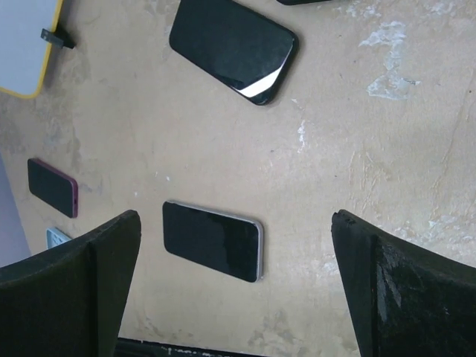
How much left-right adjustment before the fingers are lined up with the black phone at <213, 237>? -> It's 2.9 centimetres left.
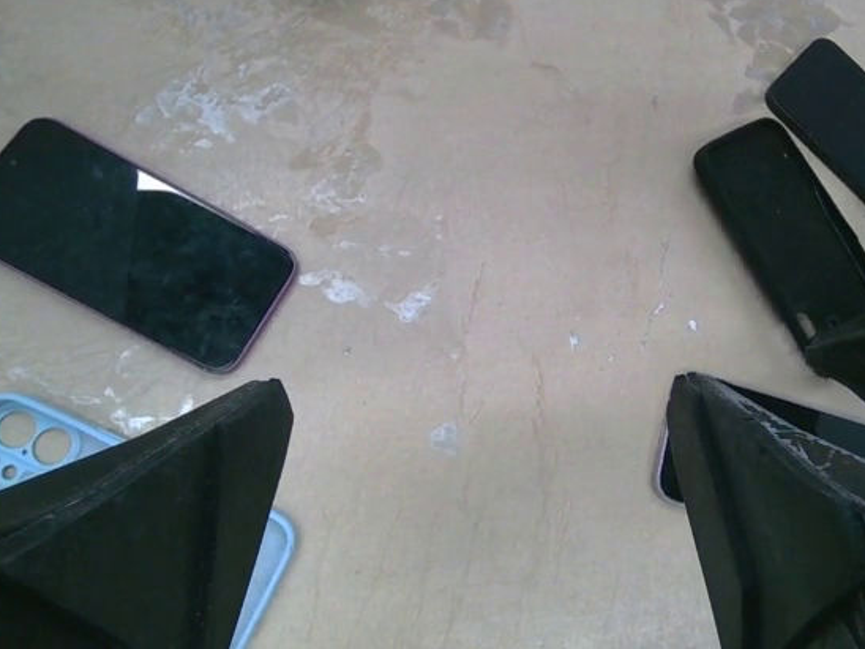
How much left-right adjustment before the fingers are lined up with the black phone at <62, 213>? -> It's 20.8 centimetres left.
